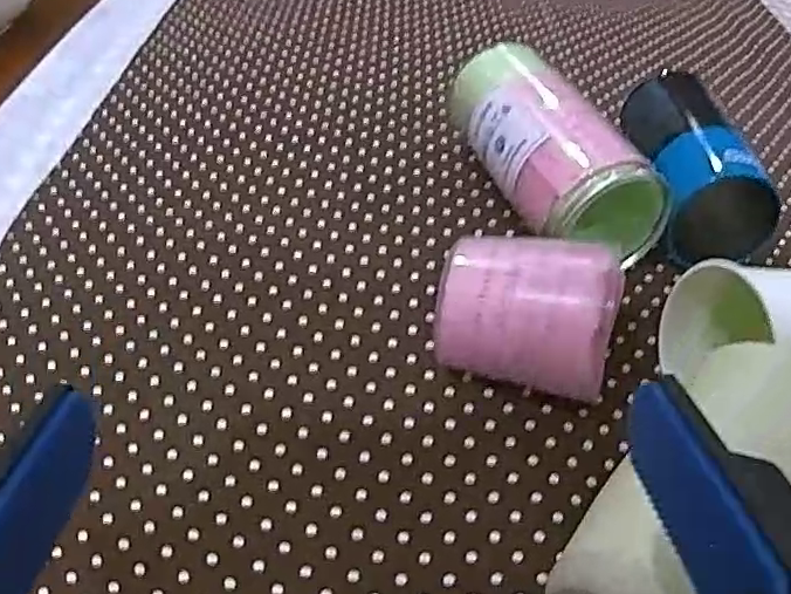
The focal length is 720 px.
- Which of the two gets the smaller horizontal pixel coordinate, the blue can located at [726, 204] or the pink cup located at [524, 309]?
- the pink cup
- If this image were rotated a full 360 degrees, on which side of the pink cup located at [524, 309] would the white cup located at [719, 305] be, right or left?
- right
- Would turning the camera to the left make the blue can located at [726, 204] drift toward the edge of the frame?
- yes
